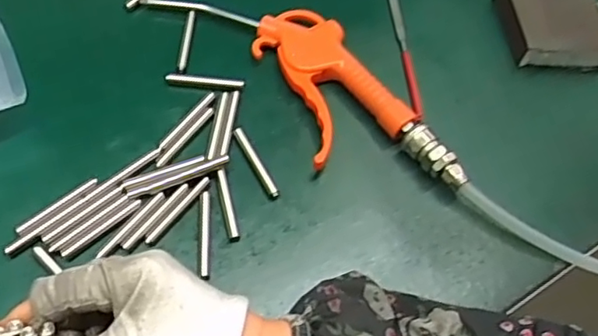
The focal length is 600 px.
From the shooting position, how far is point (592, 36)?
468 millimetres

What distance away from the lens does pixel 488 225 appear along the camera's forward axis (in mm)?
406

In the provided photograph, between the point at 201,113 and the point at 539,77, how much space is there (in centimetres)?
26.9

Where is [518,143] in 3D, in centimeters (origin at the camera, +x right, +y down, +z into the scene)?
(17.5, -2.0, 48.4)

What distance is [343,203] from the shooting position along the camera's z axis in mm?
410

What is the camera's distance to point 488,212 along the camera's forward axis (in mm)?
400

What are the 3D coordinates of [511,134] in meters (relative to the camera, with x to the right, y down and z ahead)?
(0.171, -0.027, 0.487)

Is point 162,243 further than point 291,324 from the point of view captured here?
Yes

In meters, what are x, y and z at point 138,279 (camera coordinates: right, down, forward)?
(-0.077, 0.054, 0.287)

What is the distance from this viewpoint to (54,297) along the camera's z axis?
0.942 feet

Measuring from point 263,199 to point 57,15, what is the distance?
0.786ft

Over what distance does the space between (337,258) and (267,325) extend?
0.308 feet

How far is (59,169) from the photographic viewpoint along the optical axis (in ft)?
1.356

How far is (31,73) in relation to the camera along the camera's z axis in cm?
44.7

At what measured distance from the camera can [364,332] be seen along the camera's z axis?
0.301 meters

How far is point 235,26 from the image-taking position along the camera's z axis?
1.546 feet

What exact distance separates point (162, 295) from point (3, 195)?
0.179 m

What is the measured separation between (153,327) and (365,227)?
6.59 inches

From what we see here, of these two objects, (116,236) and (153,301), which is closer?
(153,301)

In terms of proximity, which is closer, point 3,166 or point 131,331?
point 131,331

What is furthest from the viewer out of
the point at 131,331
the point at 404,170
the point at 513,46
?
the point at 513,46

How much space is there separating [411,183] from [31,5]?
33.7cm

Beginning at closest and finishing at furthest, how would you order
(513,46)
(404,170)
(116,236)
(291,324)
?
(291,324) → (116,236) → (404,170) → (513,46)
